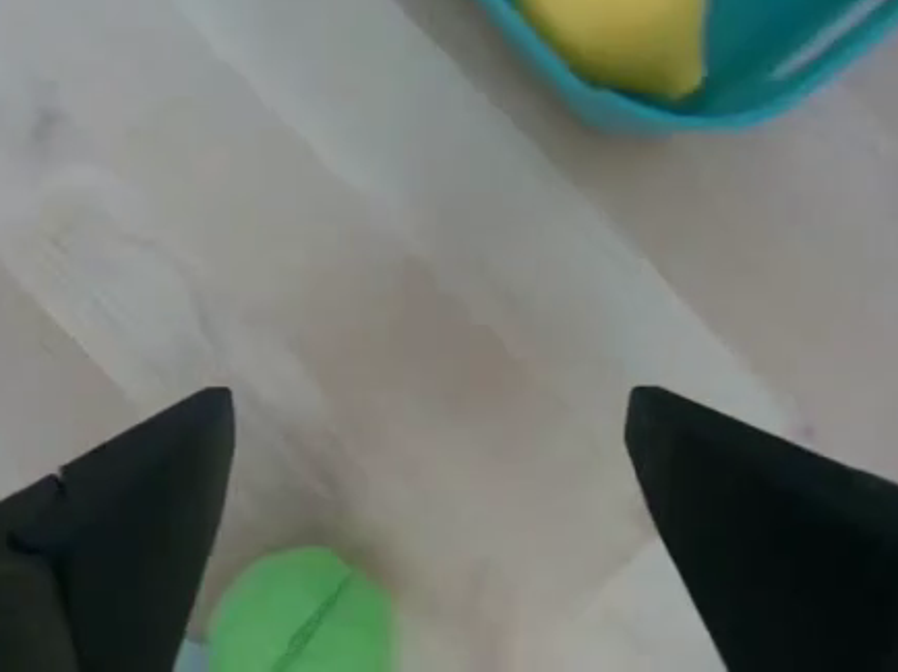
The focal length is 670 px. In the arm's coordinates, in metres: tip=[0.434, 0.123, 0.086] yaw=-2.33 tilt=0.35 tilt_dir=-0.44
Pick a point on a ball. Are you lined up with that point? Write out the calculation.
Ball: pixel (298, 611)
Going straight down, the gripper lands at: (446, 366)
Offset right in the picture ≈ -0.038 m
Offset up in the picture ≈ -0.063 m
Picture right, in the arm's axes = (cos(yaw), sin(yaw)) = (cos(-2.33), sin(-2.33)) = (-0.688, -0.725)
Picture up, in the arm's axes = (-sin(yaw), cos(yaw)) = (0.725, -0.688)
Move = offset right * picture right + offset up * picture up = -0.038 * (-0.688, -0.725) + (-0.063) * (0.725, -0.688) = (-0.020, 0.071) m
New position = tip + move = (0.434, 0.123) + (-0.020, 0.071) = (0.414, 0.194) m
Distance to move = sqrt((-0.020)^2 + 0.071^2) = 0.074 m
Lined up (within 0.02 m)? 0.074 >= 0.02, so no
